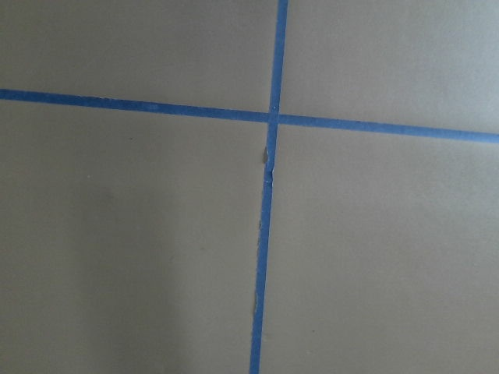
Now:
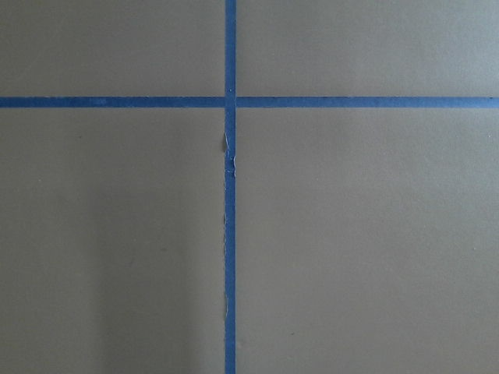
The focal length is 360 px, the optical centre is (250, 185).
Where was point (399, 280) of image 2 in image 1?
[408, 289]
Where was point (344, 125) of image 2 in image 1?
[372, 147]
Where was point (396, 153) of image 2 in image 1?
[415, 176]
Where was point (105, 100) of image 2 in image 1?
[158, 106]
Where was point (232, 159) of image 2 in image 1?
[271, 170]
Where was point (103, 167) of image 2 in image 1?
[151, 169]
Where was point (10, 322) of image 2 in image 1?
[48, 309]
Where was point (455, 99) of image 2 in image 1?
[469, 133]
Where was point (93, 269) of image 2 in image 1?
[133, 264]
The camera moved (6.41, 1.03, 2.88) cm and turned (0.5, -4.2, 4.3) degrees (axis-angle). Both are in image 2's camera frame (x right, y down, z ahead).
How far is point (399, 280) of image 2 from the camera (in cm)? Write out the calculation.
In image 1: (408, 289)
Lens distortion: small
With the camera's turn undone = (408, 289) rotated by (-0.5, 4.2, -4.3) degrees = (449, 283)
Disparity in x = 449 - 399 = 50 px
Pixels from centre = 449 - 250 = 199 px
Depth = (focal length * move right - pixels from centre * move ahead) / disparity = (360 * 6.41 - 199 * 2.88) / 50 = (2307.6 - 573.12) / 50 = 1734.48 / 50 = 34.7 cm
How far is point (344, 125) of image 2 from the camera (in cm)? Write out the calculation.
In image 1: (372, 147)
Lens distortion: small
With the camera's turn undone = (372, 147) rotated by (-0.5, 4.2, -4.3) degrees = (399, 139)
Disparity in x = 399 - 344 = 55 px
Pixels from centre = 399 - 250 = 149 px
Depth = (focal length * move right - pixels from centre * move ahead) / disparity = (360 * 6.41 - 149 * 2.88) / 55 = (2307.6 - 429.12) / 55 = 1878.48 / 55 = 34.2 cm
